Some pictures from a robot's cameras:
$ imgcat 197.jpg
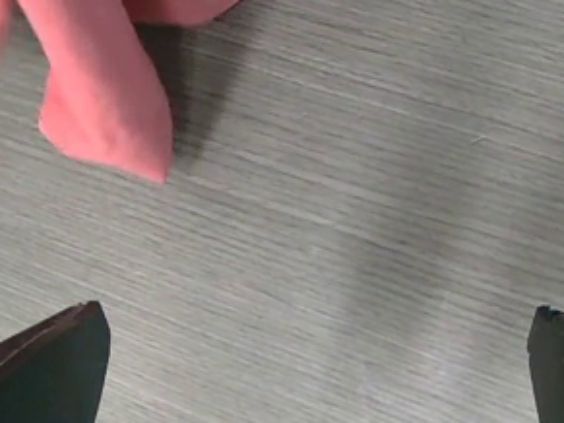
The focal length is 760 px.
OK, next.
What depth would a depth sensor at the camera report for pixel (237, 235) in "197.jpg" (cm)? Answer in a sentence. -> Pixel (237, 235) in "197.jpg" has a depth from the camera of 28.1 cm.
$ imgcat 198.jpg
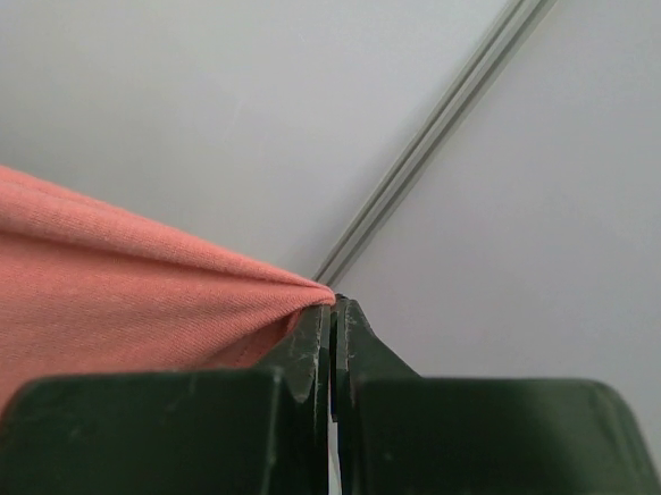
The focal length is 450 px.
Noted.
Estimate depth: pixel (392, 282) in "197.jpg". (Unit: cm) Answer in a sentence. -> The distance from the camera to pixel (392, 282) in "197.jpg" is 26.3 cm.
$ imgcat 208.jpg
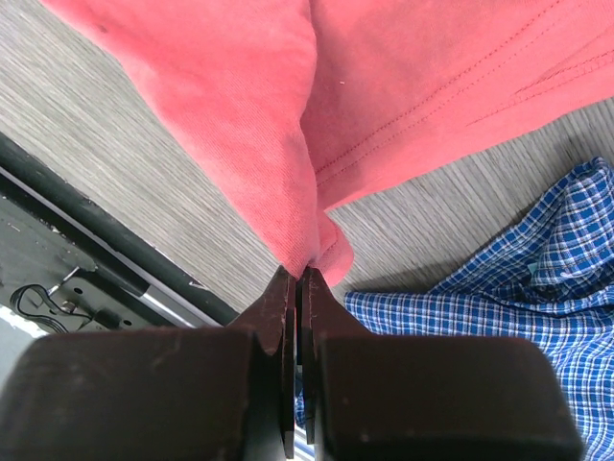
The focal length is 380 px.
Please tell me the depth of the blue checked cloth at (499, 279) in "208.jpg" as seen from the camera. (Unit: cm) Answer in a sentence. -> From where the picture was taken, the blue checked cloth at (499, 279) in "208.jpg" is about 21.1 cm away.
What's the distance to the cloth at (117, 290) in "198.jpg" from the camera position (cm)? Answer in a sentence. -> Looking through the camera, the cloth at (117, 290) in "198.jpg" is about 14.0 cm away.
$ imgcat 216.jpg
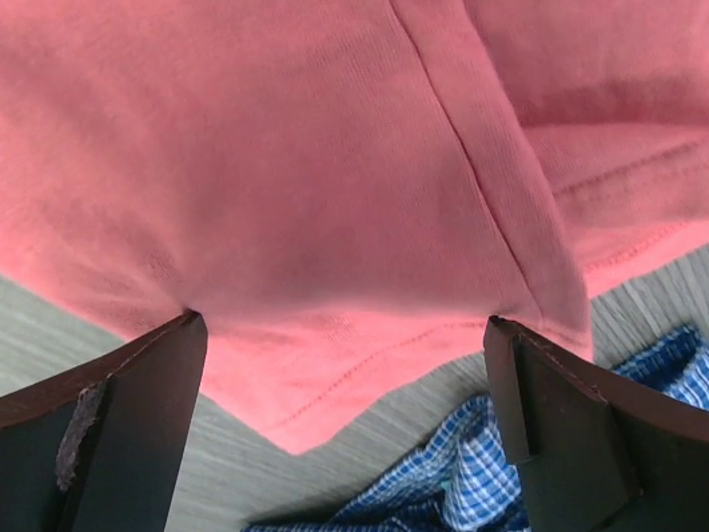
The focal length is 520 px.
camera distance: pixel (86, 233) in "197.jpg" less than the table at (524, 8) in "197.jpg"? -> Nope
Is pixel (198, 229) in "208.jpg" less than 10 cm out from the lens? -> Nope
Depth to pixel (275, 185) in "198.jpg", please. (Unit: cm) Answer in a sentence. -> From the lens, pixel (275, 185) in "198.jpg" is about 62.7 cm away.
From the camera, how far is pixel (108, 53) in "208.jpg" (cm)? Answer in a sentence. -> Pixel (108, 53) in "208.jpg" sits 16.5 cm from the camera.
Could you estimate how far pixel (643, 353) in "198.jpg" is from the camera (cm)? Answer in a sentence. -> As far as I can tell, pixel (643, 353) in "198.jpg" is 35.0 cm from the camera.
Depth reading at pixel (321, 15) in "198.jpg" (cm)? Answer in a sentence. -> The distance from the camera to pixel (321, 15) in "198.jpg" is 48.4 cm.
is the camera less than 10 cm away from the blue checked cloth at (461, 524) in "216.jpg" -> Nope
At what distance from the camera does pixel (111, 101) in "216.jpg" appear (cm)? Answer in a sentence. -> Pixel (111, 101) in "216.jpg" has a depth from the camera of 10.7 cm.
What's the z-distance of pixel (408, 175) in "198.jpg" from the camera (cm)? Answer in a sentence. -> The z-distance from the camera to pixel (408, 175) in "198.jpg" is 63.5 cm.
